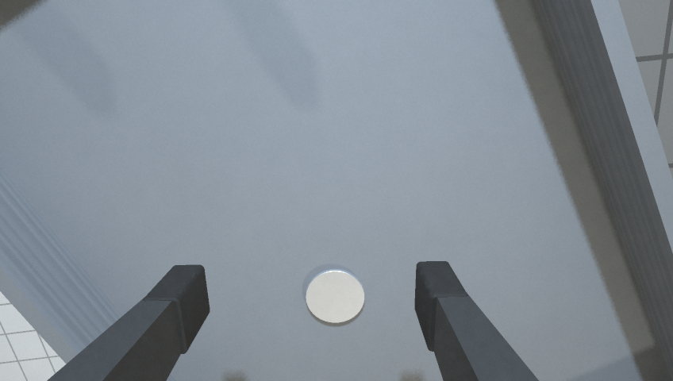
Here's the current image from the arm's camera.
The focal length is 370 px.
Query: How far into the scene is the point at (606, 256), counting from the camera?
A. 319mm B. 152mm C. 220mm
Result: B. 152mm
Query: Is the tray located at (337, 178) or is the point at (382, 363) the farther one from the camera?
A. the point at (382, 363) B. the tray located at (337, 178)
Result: A. the point at (382, 363)
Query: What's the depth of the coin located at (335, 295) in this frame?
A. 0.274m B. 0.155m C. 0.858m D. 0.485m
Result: B. 0.155m
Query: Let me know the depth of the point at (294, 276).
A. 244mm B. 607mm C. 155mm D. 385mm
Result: C. 155mm
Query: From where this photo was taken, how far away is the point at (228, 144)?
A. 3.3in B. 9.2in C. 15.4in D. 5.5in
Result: D. 5.5in
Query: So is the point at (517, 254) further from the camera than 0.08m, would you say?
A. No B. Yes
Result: B. Yes
